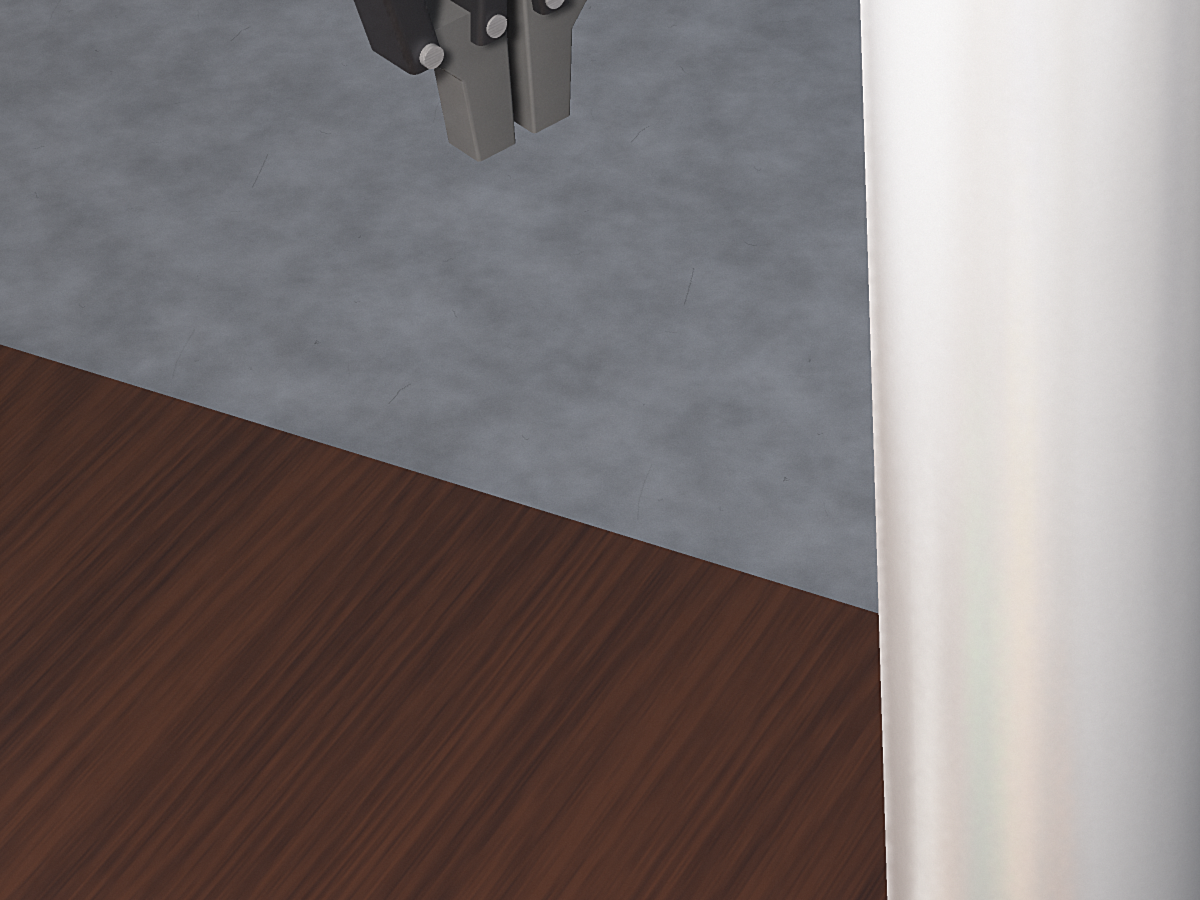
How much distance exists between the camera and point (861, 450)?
7.245 ft

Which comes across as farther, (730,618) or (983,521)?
(730,618)

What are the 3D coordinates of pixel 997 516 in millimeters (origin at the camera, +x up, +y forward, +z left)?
(-6, 298, -37)

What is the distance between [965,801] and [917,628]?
19 millimetres

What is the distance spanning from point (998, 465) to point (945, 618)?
20mm

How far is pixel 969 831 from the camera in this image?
31.9 centimetres

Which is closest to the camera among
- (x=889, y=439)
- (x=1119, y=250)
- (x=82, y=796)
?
(x=1119, y=250)

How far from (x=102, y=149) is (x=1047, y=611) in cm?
230.2

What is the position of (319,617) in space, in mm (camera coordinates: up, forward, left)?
(-48, 922, 81)

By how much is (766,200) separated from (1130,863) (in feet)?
7.069

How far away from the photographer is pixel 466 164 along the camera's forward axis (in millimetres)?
2511

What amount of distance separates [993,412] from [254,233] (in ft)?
7.151

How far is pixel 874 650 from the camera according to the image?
2.959 feet

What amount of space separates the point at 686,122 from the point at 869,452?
447 millimetres

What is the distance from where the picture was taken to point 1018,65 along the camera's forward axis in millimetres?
275

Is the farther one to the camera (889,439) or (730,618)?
(730,618)

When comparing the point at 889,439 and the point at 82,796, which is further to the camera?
the point at 82,796

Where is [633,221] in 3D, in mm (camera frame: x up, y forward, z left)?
(174, 2440, -26)

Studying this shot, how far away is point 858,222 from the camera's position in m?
2.429

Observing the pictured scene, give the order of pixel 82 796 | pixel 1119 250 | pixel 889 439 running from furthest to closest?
pixel 82 796, pixel 889 439, pixel 1119 250

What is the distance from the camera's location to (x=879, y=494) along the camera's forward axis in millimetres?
314

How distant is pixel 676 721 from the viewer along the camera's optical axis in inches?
34.71

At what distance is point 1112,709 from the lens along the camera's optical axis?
1.006ft
